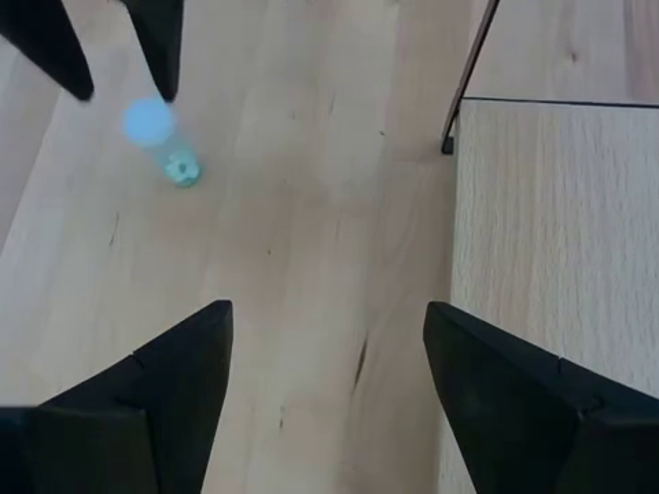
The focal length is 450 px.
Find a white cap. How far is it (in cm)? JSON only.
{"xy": [148, 122], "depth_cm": 23.4}
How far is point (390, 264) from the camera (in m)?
0.257
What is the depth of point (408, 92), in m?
0.288
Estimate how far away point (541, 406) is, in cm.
6.5
